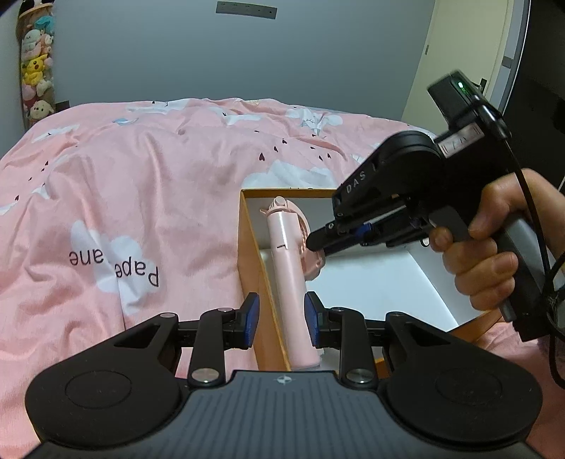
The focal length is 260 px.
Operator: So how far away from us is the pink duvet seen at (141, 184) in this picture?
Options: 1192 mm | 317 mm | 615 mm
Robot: 317 mm
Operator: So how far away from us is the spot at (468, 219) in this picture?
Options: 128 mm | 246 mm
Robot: 128 mm
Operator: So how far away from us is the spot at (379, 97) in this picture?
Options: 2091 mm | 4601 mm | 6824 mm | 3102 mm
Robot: 2091 mm
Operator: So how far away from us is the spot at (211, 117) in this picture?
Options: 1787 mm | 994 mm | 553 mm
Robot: 553 mm
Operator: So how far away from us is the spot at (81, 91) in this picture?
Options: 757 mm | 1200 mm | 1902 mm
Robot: 1200 mm
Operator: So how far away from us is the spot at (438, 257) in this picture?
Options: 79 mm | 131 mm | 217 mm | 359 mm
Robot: 359 mm
